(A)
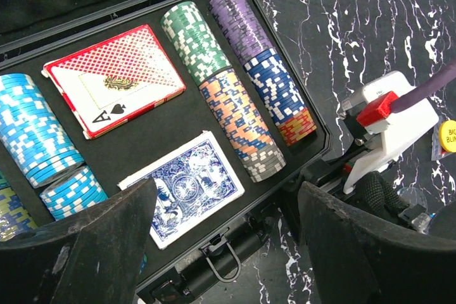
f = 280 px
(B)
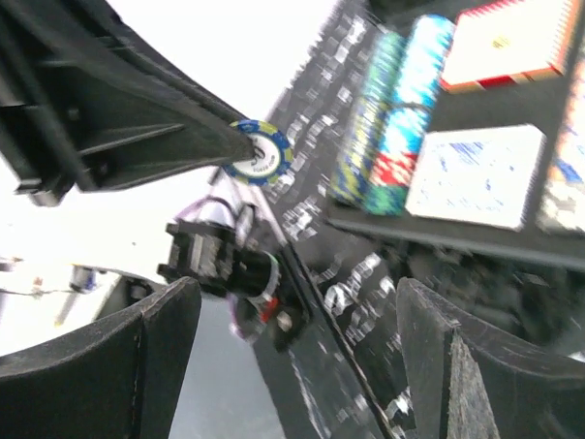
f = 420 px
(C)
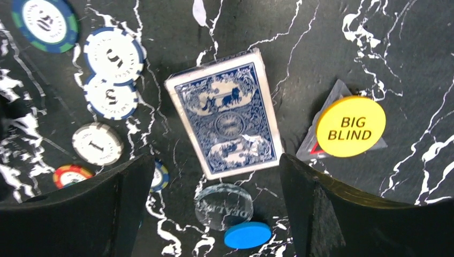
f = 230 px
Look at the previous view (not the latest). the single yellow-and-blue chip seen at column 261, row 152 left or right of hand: Left
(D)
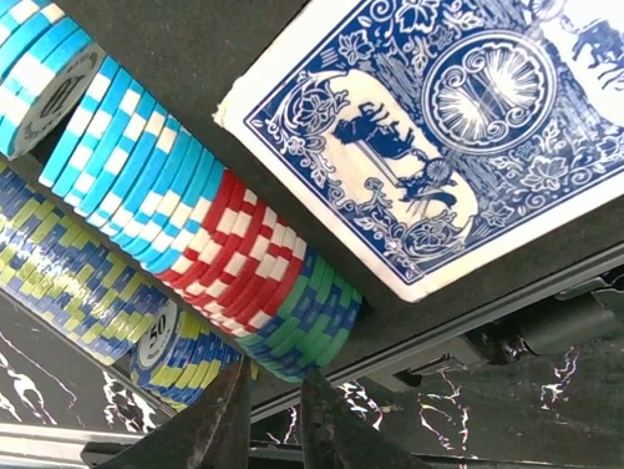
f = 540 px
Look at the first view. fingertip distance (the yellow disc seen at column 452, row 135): 44.2 cm
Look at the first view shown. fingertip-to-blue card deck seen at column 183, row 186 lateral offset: Left 3.6 cm
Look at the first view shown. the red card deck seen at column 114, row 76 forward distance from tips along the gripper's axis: 11.0 cm
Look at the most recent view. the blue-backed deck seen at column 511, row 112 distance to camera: 9.6 cm
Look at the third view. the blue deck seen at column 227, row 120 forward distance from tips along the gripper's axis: 3.0 cm
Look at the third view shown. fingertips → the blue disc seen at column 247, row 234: 13.2 cm
